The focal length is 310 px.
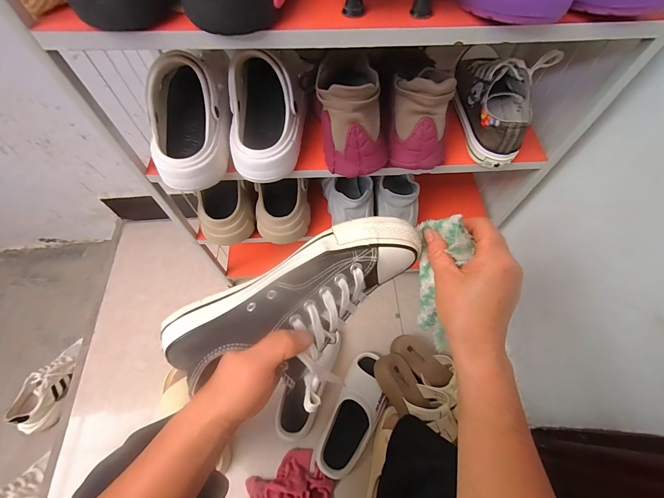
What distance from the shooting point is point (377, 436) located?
68.0cm

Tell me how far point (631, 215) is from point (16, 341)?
4.857ft

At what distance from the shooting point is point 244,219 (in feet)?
1.862

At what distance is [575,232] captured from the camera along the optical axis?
0.518 meters

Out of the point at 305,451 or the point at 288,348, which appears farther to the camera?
the point at 305,451

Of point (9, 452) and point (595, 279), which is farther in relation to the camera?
point (9, 452)

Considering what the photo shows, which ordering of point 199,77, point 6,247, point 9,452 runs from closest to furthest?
point 199,77 < point 9,452 < point 6,247

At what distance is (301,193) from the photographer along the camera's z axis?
58.6 cm

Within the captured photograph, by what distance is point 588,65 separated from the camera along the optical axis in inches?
15.83

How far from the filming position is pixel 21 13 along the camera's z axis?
0.909 ft

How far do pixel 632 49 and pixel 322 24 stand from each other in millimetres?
343

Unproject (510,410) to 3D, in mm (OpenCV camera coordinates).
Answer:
(134, 121, 232)

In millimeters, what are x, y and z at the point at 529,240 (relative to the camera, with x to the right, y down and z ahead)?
(390, -17, 608)

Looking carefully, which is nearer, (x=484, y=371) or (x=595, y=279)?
(x=484, y=371)

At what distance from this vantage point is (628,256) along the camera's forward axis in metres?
0.431

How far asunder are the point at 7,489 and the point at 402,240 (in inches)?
41.48

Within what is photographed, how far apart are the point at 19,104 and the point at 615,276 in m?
1.096

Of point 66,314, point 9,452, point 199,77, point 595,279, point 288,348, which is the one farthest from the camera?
point 66,314

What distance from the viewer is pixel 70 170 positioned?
0.777 meters

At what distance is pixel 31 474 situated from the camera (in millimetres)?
729

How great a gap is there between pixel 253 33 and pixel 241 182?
0.317 metres

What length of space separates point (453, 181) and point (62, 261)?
4.117 ft

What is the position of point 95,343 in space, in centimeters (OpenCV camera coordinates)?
(-60.5, 24.1, 79.1)
